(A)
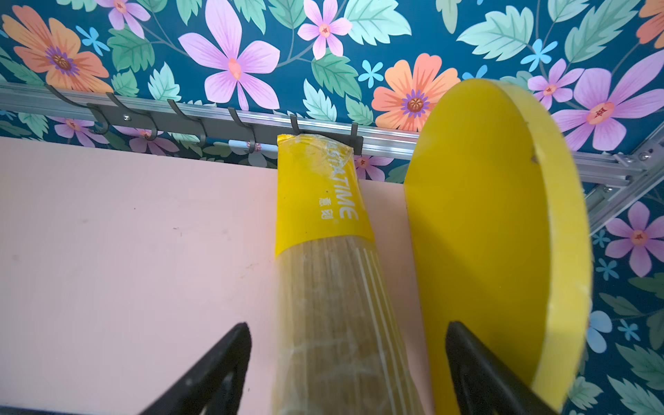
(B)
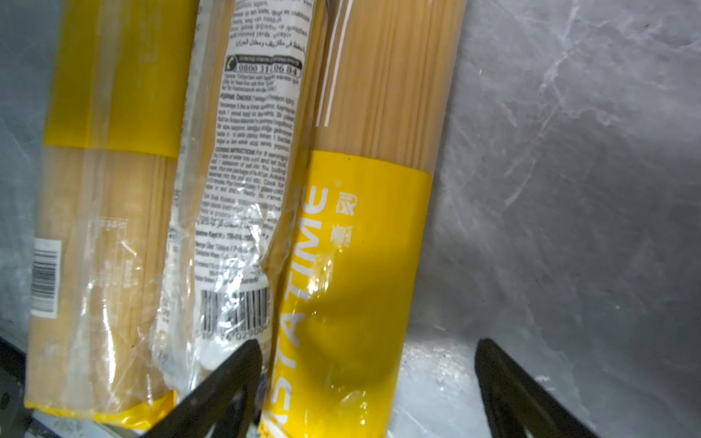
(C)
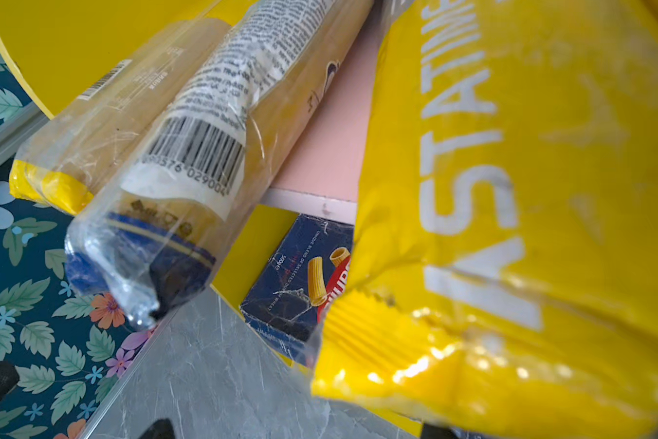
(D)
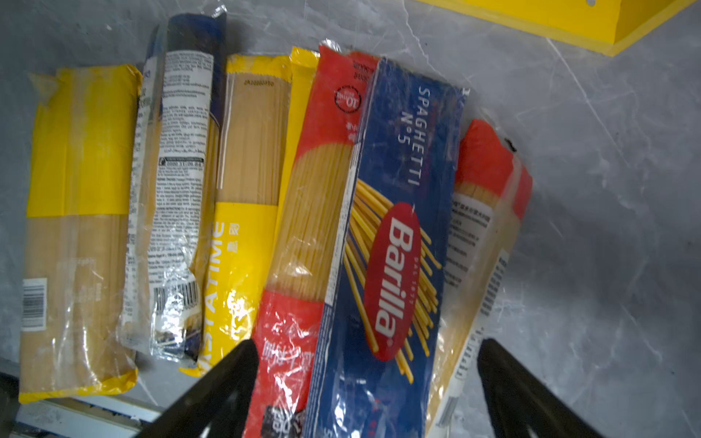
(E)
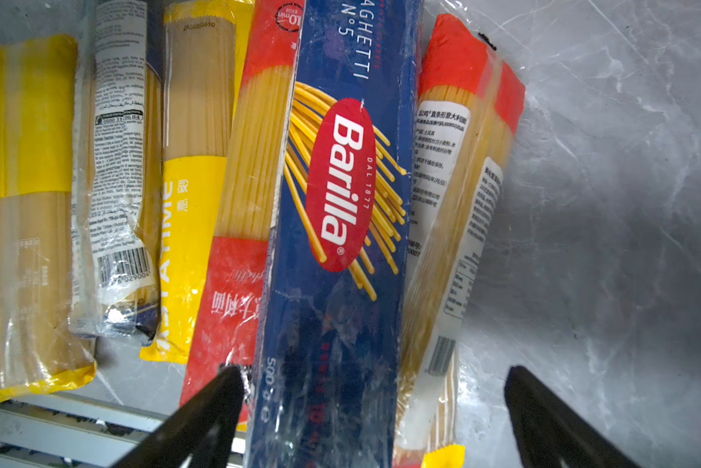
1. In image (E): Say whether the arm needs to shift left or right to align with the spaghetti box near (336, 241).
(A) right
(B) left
(B)
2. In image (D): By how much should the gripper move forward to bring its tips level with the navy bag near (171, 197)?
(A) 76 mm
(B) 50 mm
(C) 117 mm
(C)
